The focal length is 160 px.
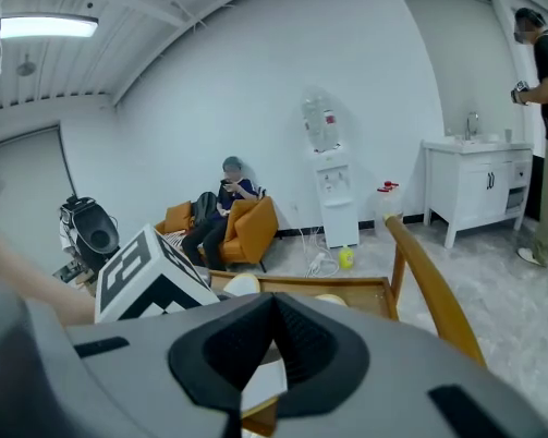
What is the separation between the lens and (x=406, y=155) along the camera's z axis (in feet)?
3.697

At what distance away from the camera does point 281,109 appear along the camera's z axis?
1.308 m

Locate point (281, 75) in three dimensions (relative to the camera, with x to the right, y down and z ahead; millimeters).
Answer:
(68, -1261, 1170)

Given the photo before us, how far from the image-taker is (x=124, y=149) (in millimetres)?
2122

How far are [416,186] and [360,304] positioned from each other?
1.527 metres

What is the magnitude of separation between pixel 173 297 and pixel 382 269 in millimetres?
1327

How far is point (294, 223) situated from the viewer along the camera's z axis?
1.780 metres

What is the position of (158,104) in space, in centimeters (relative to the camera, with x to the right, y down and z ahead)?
(-151.9, -150.2, 162.4)

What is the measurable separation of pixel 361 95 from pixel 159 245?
1603mm

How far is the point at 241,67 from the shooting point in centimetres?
121.9

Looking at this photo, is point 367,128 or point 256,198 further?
point 256,198

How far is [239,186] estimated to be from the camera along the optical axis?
142.2cm

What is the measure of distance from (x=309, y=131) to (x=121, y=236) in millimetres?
3846

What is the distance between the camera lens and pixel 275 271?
4.564 ft

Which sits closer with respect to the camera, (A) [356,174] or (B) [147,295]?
(B) [147,295]

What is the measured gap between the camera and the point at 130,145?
6.754 ft

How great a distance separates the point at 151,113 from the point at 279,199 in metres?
2.131

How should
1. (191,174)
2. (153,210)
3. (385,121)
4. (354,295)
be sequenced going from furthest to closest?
(153,210), (191,174), (385,121), (354,295)

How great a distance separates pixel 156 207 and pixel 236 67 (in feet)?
7.600

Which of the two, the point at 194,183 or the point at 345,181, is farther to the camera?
the point at 194,183

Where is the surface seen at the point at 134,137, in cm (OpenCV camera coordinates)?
(-219.8, -126.6, 196.6)

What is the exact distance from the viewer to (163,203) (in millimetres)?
2261

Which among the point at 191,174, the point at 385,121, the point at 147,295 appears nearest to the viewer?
the point at 147,295
